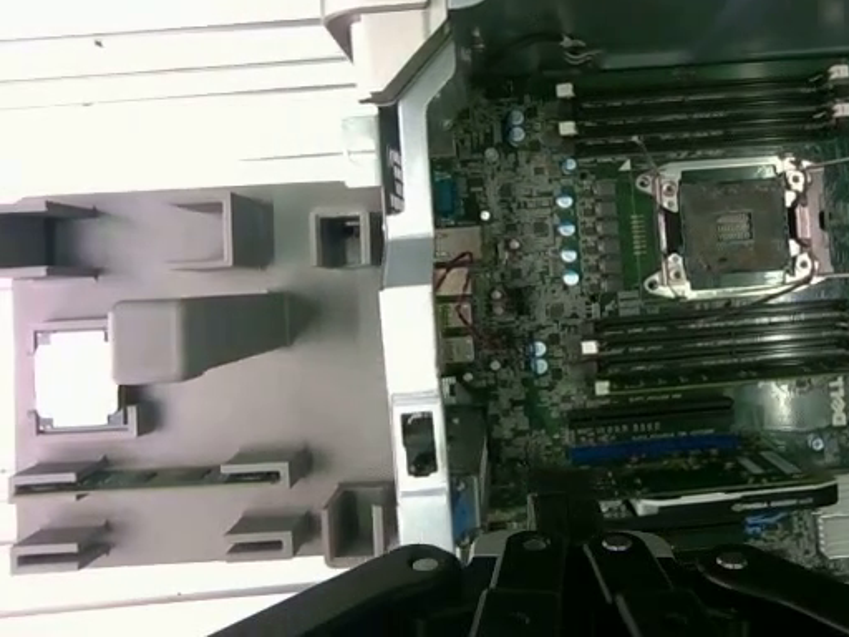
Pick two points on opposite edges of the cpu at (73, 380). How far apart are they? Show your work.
True size ≈ 5.7 cm
Edge pixels: (64, 325), (82, 430)
Size in the image = √((82 - 64)² + (430 - 325)²) = 107 px
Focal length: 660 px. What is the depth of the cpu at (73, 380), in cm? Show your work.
Distance = focal length · true size / size in the image = 660 · 5.7 / 107 = 35.2 cm
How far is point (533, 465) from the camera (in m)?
0.354
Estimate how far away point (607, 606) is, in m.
0.098
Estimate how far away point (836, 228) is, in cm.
36.3
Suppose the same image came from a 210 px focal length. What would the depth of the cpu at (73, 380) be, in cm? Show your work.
Distance = focal length · true size / size in the image = 210 · 5.7 / 107 = 11.2 cm
